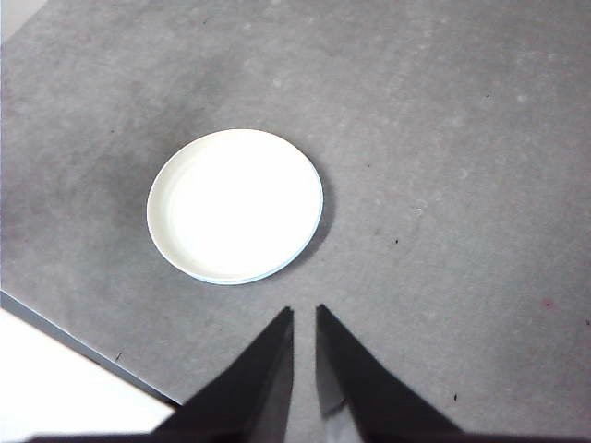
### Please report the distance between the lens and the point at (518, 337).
Roughly 40.8 centimeters.

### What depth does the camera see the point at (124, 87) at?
Roughly 64.1 centimeters.

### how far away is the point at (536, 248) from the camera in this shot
Roughly 44.4 centimeters.

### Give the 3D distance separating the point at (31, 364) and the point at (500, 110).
Roughly 63.2 centimeters.

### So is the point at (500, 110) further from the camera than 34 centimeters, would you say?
Yes.

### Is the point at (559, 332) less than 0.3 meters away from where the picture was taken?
No.

